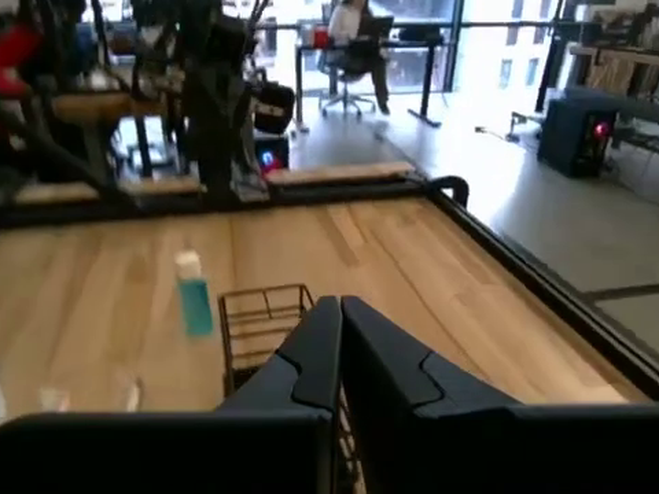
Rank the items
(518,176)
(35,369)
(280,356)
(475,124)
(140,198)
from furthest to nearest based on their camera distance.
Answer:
(475,124) > (518,176) > (140,198) > (35,369) > (280,356)

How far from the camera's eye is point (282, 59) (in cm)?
401.5

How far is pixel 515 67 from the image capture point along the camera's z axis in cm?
446.5

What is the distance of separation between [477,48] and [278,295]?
15.077 feet

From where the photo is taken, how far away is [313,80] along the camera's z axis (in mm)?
3960

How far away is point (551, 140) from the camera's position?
327.7cm

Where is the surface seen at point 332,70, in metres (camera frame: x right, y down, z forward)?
(0.024, -1.483, 3.741)

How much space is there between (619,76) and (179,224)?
3676 mm

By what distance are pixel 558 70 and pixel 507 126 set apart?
586mm

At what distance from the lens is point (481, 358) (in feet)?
1.49

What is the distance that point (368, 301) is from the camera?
1.743 ft

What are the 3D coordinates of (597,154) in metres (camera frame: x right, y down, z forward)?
(1.810, -0.627, 3.100)

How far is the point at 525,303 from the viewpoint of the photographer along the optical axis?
53.5 cm

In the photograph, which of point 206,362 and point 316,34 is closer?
point 206,362

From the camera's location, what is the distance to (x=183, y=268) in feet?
1.41

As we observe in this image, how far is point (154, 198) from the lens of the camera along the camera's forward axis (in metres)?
0.72

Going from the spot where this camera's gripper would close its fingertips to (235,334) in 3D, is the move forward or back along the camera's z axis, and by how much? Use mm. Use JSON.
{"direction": "forward", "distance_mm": 362}

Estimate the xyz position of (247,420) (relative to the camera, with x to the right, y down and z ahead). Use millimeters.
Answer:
(-6, 14, 35)

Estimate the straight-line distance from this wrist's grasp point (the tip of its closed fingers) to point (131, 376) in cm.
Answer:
37.5

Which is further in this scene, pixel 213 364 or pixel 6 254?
pixel 6 254

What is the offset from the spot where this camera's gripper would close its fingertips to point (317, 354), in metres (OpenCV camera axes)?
(-0.006, 0.000, -0.036)

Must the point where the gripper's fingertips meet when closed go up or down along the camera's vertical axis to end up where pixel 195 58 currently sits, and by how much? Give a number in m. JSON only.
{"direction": "up", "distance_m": 0.227}

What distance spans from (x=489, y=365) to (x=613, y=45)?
3696 millimetres

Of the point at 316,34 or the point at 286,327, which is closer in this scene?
the point at 286,327

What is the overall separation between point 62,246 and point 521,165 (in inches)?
129.96

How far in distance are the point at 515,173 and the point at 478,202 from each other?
641 mm

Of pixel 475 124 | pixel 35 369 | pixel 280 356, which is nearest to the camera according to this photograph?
pixel 280 356
